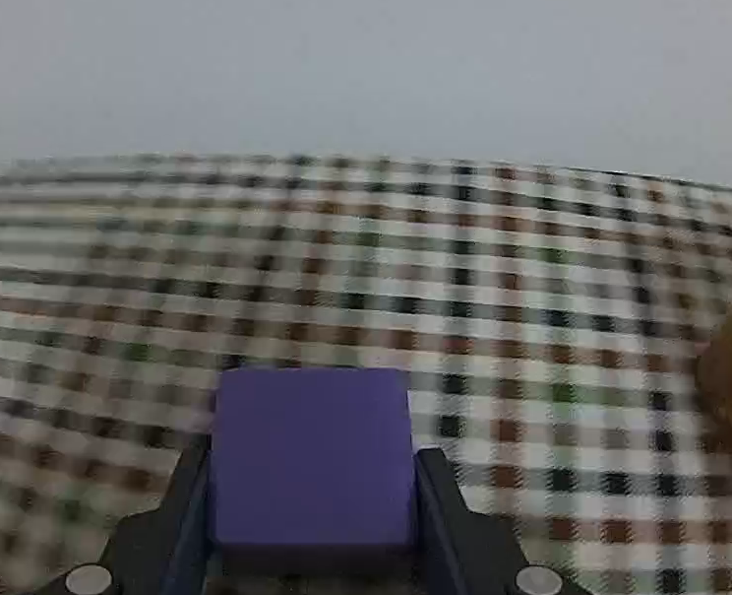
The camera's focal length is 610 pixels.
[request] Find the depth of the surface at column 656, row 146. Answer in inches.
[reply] 7.2
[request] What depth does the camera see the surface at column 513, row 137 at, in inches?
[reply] 7.4
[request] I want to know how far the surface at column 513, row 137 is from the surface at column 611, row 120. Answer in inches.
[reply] 1.3
